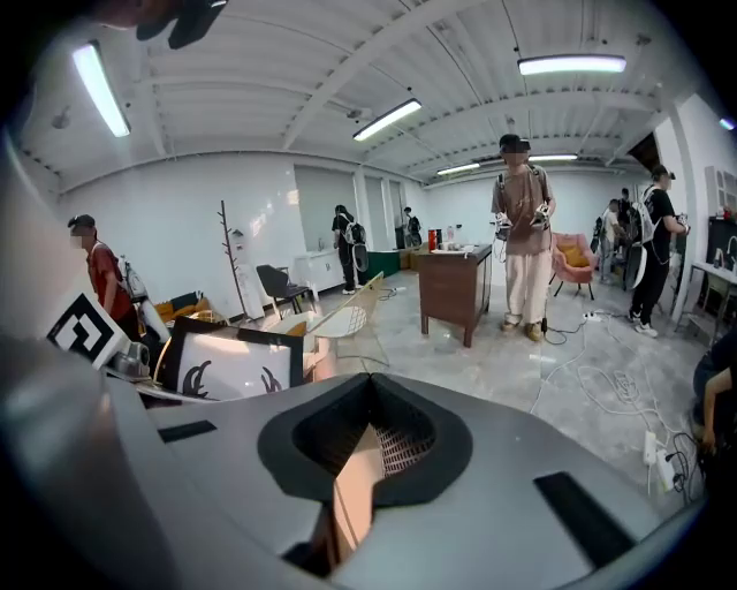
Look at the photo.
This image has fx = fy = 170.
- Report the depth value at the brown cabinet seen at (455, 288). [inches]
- 47.6 in.
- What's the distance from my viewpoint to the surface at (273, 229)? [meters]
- 2.858 m.
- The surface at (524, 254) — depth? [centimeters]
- 114.4 cm.
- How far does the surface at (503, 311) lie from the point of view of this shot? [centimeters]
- 169.6 cm.
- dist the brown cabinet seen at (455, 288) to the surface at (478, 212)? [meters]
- 4.783 m.
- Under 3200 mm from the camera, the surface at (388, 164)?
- No.
